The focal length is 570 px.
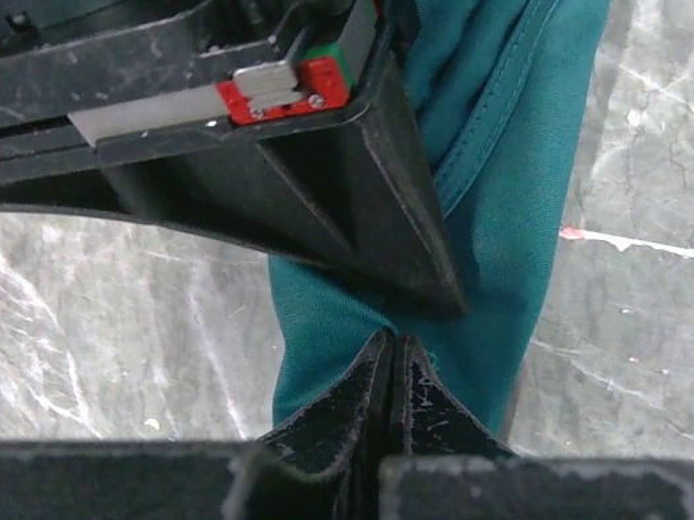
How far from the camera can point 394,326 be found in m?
0.152

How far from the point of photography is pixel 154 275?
223mm

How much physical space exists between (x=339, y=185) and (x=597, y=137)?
76 mm

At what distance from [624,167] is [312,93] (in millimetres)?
100

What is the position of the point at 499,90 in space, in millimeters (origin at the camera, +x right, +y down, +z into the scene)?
(35, -39, 130)

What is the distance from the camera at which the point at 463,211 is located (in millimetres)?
137

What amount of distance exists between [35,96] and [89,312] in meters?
0.159

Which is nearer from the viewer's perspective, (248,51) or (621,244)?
(248,51)

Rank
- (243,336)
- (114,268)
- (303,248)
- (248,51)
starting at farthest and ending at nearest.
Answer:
1. (114,268)
2. (243,336)
3. (303,248)
4. (248,51)

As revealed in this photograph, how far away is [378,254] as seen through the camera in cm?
14.4

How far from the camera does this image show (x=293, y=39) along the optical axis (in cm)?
8.6

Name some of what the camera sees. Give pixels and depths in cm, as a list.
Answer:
- napkin (498, 193): 13.4 cm

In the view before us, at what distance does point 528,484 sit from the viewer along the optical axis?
31 millimetres

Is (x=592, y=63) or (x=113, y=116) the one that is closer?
(x=113, y=116)

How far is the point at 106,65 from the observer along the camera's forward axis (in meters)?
0.089

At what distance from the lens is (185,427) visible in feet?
0.728

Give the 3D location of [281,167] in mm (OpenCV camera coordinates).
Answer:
(-13, -18, 118)
